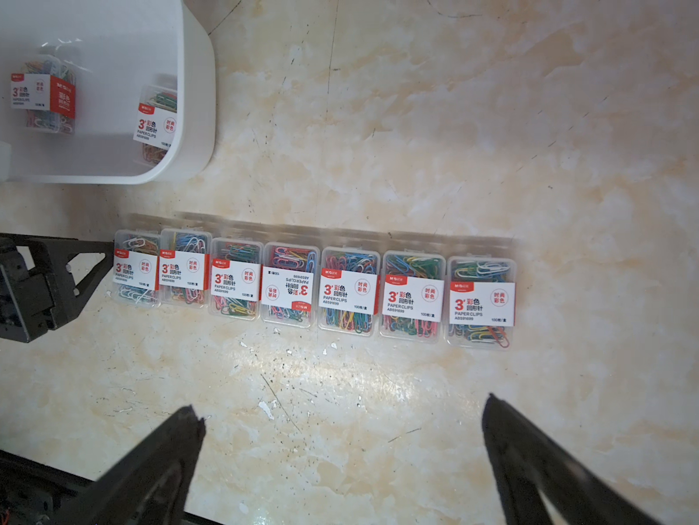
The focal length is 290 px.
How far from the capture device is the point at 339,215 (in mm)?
276

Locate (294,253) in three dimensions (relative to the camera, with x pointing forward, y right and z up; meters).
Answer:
(0.263, -0.050, 0.008)

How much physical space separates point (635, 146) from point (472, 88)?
0.13 metres

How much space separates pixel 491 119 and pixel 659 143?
0.12 meters

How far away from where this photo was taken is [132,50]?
11.27 inches

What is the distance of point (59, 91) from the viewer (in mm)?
283

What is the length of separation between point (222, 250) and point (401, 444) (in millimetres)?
243

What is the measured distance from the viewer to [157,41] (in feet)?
0.92

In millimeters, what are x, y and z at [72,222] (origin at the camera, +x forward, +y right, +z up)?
(320, -312, 42)

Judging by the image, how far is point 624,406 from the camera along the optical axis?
253 mm

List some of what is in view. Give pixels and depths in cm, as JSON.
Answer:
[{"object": "storage box", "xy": [199, 90], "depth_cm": 24.2}]

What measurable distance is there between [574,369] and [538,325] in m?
0.04

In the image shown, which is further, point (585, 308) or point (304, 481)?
point (304, 481)

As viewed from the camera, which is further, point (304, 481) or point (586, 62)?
point (304, 481)

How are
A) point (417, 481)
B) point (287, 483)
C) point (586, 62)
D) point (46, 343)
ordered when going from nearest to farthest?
point (586, 62) → point (417, 481) → point (287, 483) → point (46, 343)

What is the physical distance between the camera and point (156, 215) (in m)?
0.30

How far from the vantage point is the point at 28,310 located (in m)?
0.21

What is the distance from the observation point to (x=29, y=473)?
360 millimetres
